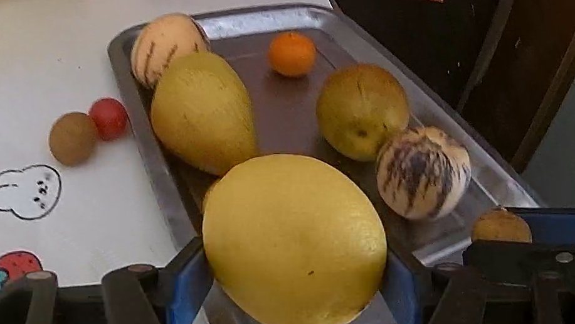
**Loading items starting from the right side of the image, is the yellow pear-like fruit at [203, 120] loaded after or before the yellow-green round fruit at [363, 110]?**
after

**If this photo were printed on clear film and viewed from the back, would the yellow pear-like fruit at [203, 120] be on the right or left of the small orange at [292, 54]?**
right

**If a robot misplaced the brown fruit at [73, 137] onto the large yellow fruit at [294, 243]'s location, which direction in the image fixes it, right or left?**
left

**If you cut the picture in two and binned the half without the part of the steel tray at [422, 101], which half, left or right, did you bin?**
left

**If the yellow-green round fruit at [363, 110] and the brown fruit at [73, 137] traded places in a tray, with the brown fruit at [73, 137] moving to where the yellow-green round fruit at [363, 110] is, which way in the image would the brown fruit at [73, 137] move, right or left?**
right

**Suppose a depth sensor's output is colored so far things are bright and near things are dark. Which of the large yellow fruit at [294, 243] or the small orange at [292, 54] shows up brighter?**
the small orange

